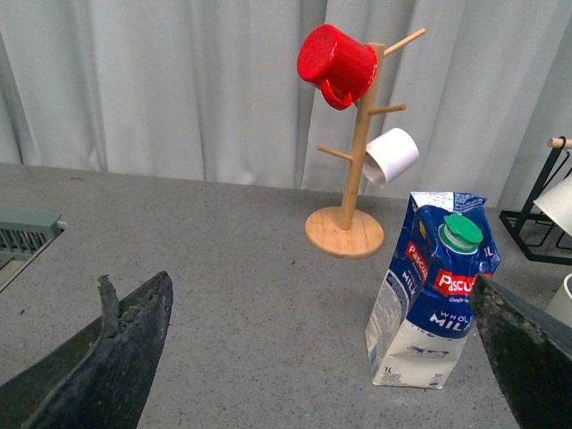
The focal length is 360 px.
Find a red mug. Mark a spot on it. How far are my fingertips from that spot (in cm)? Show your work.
Where the fingertips would meet: at (321, 285), depth ≈ 10.2 cm
Red mug: at (338, 64), depth ≈ 39.7 cm
Ahead = object depth - fingertip depth = 39.7 - 10.2 = 29.5 cm
Right of the fingertips ≈ 4.9 cm
Down from the fingertips ≈ -19.2 cm
Total distance = sqrt(ahead^2 + right^2 + down^2) = sqrt(29.5^2 + 4.9^2 + (-19.2)^2) = 35.5 cm
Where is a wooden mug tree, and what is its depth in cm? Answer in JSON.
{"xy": [342, 231], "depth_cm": 58.6}
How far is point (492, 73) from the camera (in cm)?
57.0
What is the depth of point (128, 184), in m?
0.694
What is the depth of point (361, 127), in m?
0.487
